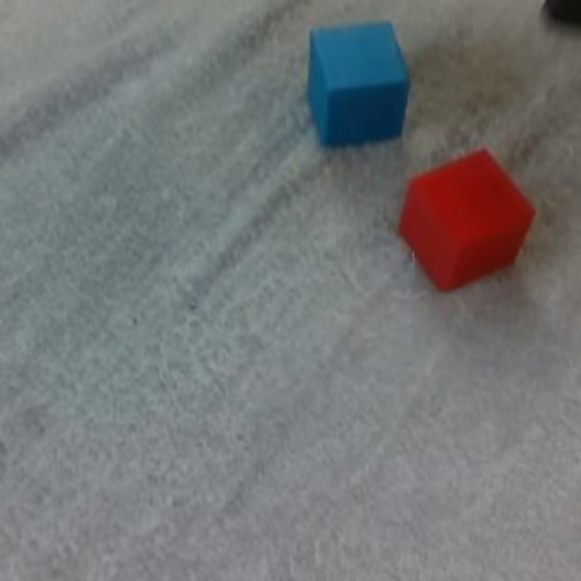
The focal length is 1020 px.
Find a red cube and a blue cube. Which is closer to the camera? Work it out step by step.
Red cube: at (465, 221), depth ≈ 41.2 cm
Blue cube: at (357, 76), depth ≈ 45.6 cm
Compare the depths: 41.2 < 45.6
Closer: red cube
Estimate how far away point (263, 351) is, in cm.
42.0
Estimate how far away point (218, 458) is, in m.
0.394
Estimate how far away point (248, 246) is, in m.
0.449
